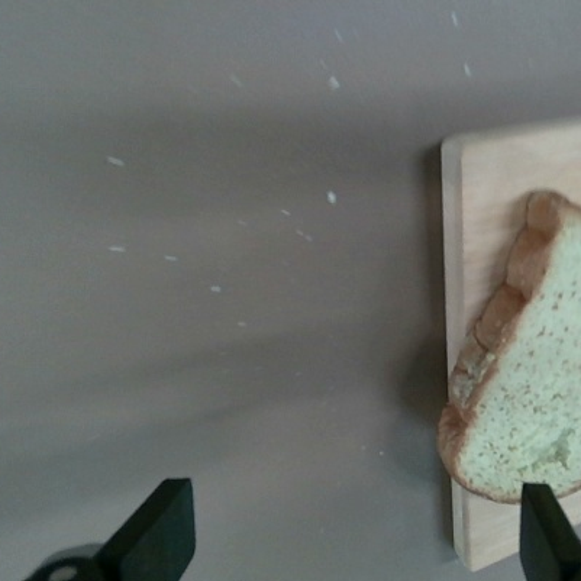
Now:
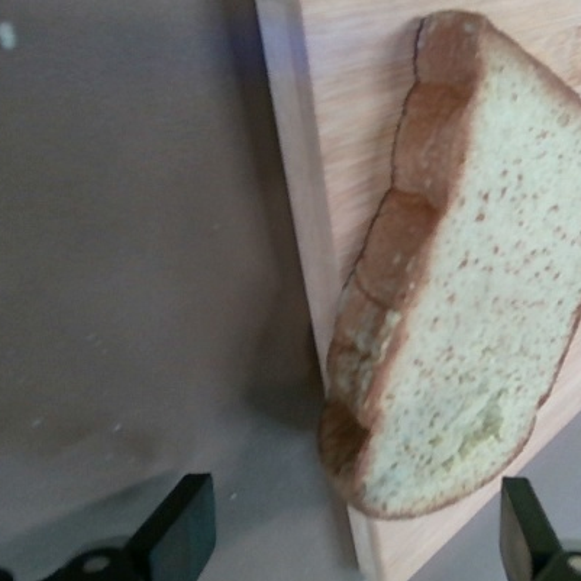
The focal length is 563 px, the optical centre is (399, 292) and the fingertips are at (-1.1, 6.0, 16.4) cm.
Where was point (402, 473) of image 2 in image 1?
[486, 462]
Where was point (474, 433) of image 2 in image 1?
[547, 457]
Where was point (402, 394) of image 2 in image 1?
[490, 407]
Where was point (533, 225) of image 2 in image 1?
out of view
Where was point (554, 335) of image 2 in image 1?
out of view
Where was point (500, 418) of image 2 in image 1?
[568, 451]
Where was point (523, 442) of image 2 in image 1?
out of view
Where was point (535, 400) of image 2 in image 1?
out of view
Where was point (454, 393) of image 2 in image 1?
[529, 418]
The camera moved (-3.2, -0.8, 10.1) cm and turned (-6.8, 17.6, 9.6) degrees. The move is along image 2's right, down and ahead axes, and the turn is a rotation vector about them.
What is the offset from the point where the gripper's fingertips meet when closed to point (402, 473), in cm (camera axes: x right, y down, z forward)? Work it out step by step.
Same point in image 1: (486, 462)
Lens distortion: small
Corrected for the turn = (486, 462) rotated by (6.8, -17.6, -9.6) degrees = (333, 388)
Shift in y = 388 - 473 = -85 px
Pixels from centre = 388 - 292 = 96 px
Depth = (focal length * move down - pixels from centre * move ahead) / shift = (563 * (-0.8) - 96 * 10.1) / (-85) = (-450.4 - 969.6) / (-85) = -1420 / (-85) = 16.7 cm
Right of the camera = (x - centre x) * depth / focal length = (402 - 399) * 16.7 / 563 = 0.1 cm
Down from the camera = (y - centre y) * depth / focal length = (473 - 292) * 16.7 / 563 = 5.4 cm
Offset = (right, down, depth) - fingertips = (0.1, 5.4, 16.7) - (-1.1, 6.0, 16.4) = (1.2, -0.6, 0.3) cm
If I closed now, would that point be between the fingertips? yes
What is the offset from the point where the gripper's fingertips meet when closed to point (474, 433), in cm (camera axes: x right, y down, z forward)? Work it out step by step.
Same point in image 1: (547, 457)
Lens distortion: small
Corrected for the turn = (547, 457) rotated by (6.8, -17.6, -9.6) degrees = (388, 371)
Shift in x = 388 - 474 = -86 px
Pixels from centre = 388 - 399 = -11 px
Depth = (focal length * move right - pixels from centre * move ahead) / shift = (563 * (-3.2) - (-11) * 10.1) / (-86) = (-1801.6 - (-111.1)) / (-86) = -1690.5 / (-86) = 19.7 cm
Right of the camera = (x - centre x) * depth / focal length = (474 - 399) * 19.7 / 563 = 2.6 cm
Down from the camera = (y - centre y) * depth / focal length = (433 - 292) * 19.7 / 563 = 4.9 cm
Offset = (right, down, depth) - fingertips = (2.6, 4.9, 19.7) - (-1.1, 6.0, 16.4) = (3.7, -1.1, 3.3) cm
If I closed now, would that point be between the fingertips? no
